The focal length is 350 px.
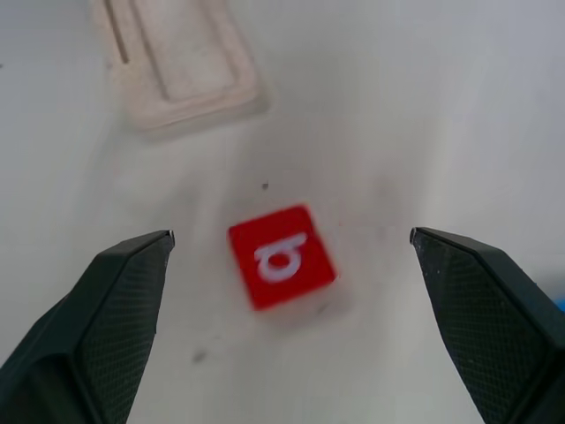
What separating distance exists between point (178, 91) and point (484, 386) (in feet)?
0.528

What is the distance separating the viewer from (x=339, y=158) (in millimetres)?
162

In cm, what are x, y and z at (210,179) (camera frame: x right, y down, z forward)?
(-2.9, -1.4, 15.5)

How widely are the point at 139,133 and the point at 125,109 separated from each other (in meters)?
0.014

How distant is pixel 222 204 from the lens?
0.490 feet

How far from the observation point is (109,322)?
0.064 meters

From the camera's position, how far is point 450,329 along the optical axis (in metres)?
0.082

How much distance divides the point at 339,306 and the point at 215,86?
0.384 ft

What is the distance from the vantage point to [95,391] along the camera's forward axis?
61mm

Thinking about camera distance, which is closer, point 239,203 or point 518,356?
point 518,356

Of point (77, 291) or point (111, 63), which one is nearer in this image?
point (77, 291)

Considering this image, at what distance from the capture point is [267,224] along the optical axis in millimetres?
138

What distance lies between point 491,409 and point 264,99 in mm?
147

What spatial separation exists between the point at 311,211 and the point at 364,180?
3.0 centimetres

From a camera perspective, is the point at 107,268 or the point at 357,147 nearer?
the point at 107,268

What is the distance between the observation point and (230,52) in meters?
0.176

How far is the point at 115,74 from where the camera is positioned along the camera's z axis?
168 millimetres

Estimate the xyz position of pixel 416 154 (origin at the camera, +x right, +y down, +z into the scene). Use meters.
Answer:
(0.066, -0.027, 0.166)

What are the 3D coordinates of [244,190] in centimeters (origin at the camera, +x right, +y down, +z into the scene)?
(-1.4, -0.9, 15.2)

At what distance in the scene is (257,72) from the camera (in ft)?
0.571
